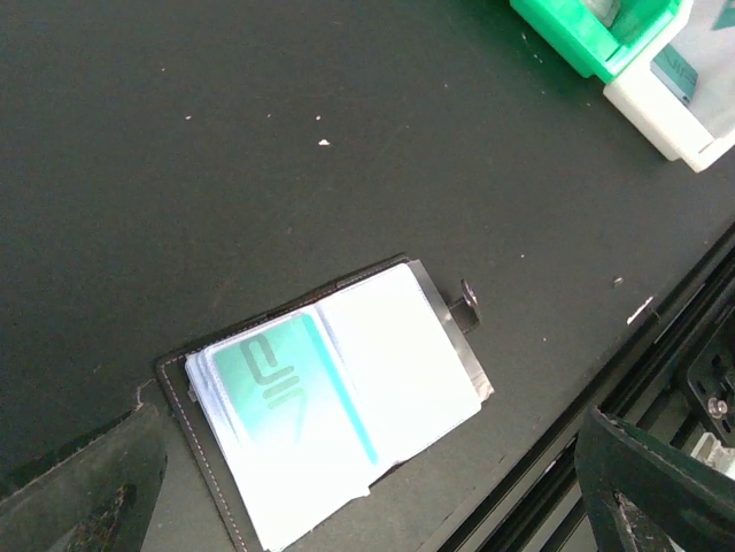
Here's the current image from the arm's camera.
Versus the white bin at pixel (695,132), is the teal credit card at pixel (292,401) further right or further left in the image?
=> left
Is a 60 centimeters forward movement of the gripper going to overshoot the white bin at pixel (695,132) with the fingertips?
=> Yes.
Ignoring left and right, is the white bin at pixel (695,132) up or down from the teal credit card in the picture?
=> up
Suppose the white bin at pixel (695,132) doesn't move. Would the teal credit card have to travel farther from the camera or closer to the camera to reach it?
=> farther
